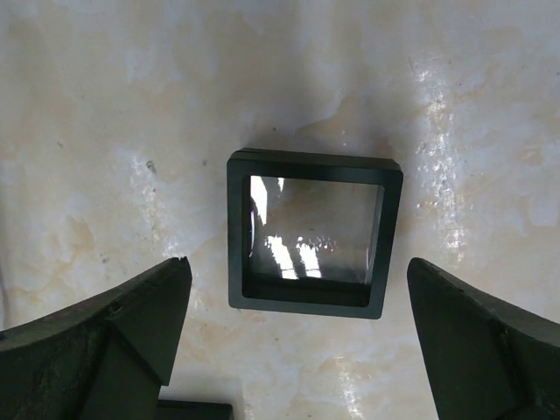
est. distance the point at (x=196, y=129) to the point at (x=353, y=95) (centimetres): 7.0
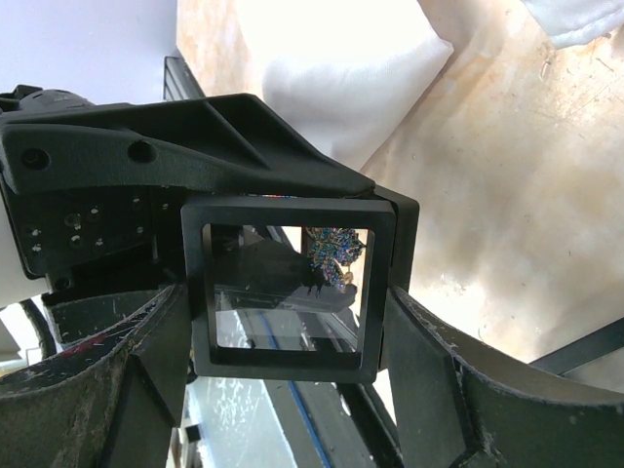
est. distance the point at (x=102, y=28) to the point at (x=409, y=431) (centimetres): 71.7
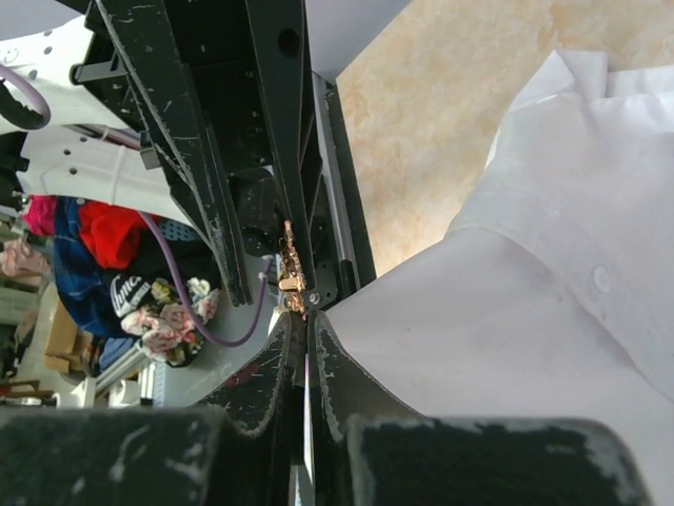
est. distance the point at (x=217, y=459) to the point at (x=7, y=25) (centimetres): 77.0
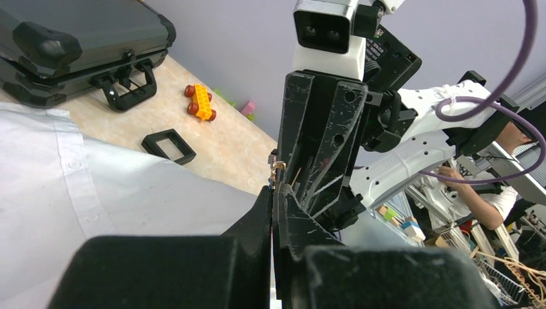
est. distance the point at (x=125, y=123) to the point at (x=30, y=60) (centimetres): 16.1
